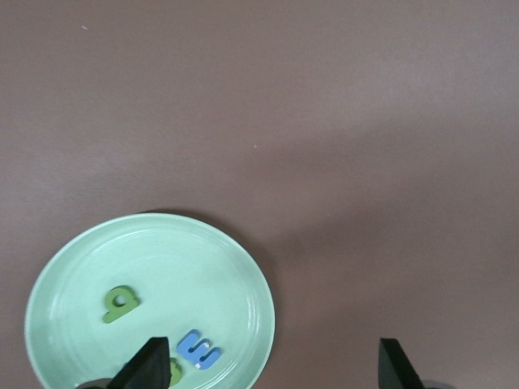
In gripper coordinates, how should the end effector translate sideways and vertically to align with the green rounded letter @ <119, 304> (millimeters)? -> left 146 / down 21
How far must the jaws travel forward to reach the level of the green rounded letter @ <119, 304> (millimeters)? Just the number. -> 145
